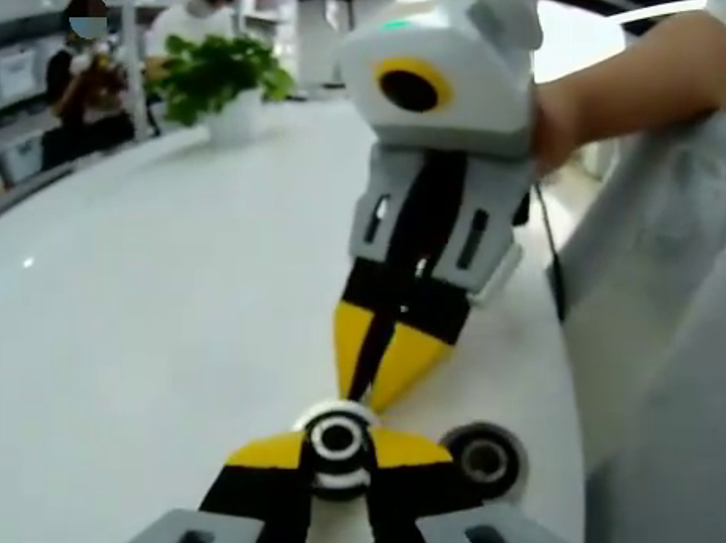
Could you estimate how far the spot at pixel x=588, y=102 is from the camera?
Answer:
6.7 inches or so.
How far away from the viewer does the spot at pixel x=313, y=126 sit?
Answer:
34.4 inches from the camera.
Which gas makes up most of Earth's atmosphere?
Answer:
Nitrogen
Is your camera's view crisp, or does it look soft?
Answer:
The view looks soft and somewhat blurry, especially in the background.
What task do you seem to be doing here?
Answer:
It looks like I'm using two grippers to handle small round ring-shaped parts on a table.
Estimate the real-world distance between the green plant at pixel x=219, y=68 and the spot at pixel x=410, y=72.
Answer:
approx 27.0 inches
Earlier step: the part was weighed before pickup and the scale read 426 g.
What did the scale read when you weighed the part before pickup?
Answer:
The scale read 426 g.
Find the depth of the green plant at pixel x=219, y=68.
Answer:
That's 22.6 inches.
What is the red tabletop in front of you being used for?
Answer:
The tabletop is white, not red.
